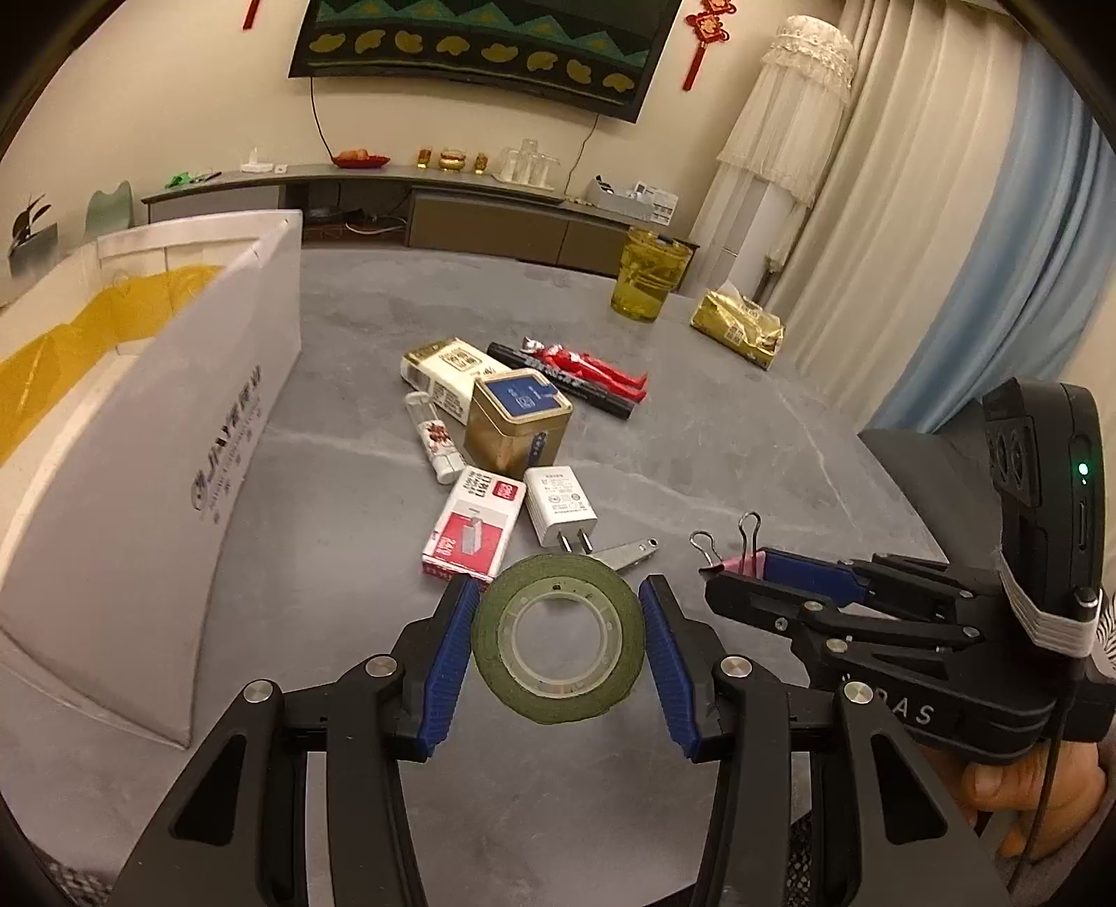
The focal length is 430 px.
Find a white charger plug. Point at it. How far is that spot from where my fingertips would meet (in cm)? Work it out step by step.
Where the fingertips would meet: pixel (557, 585), depth ≈ 13.1 cm
White charger plug: pixel (560, 504), depth ≈ 23.5 cm
Ahead = object depth - fingertip depth = 23.5 - 13.1 = 10.4 cm
Right of the fingertips ≈ 0.2 cm
Down from the fingertips ≈ -1.8 cm
Straight-line distance = √(ahead² + right² + down²) = √(10.4² + 0.2² + (-1.8)²) = 10.6 cm
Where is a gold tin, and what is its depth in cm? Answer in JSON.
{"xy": [518, 423], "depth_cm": 22.8}
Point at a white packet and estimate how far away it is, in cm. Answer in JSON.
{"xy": [454, 374], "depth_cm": 28.9}
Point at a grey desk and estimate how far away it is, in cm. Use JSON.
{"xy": [733, 433], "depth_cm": 39.3}
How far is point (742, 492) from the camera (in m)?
0.327
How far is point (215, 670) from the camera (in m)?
0.131
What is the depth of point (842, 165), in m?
1.191
